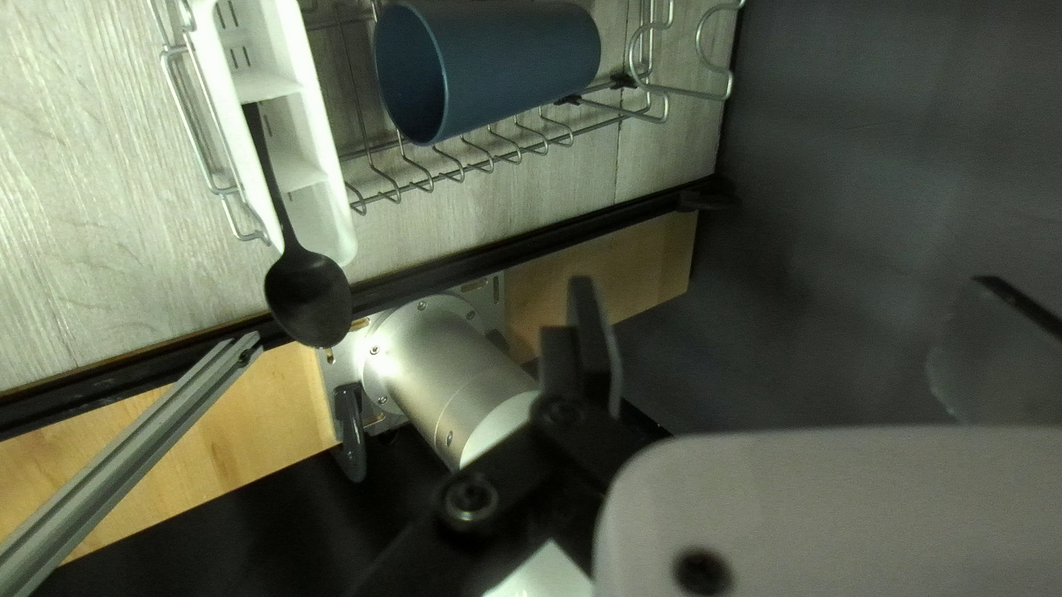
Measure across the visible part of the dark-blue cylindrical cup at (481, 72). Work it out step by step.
Actual size ≈ 15.7 cm
Endpoints: (376, 72), (595, 72)
Size in pixels = 595 - 376 = 219 px
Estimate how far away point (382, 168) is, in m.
0.46
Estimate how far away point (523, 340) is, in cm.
63.5
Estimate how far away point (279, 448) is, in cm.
52.0
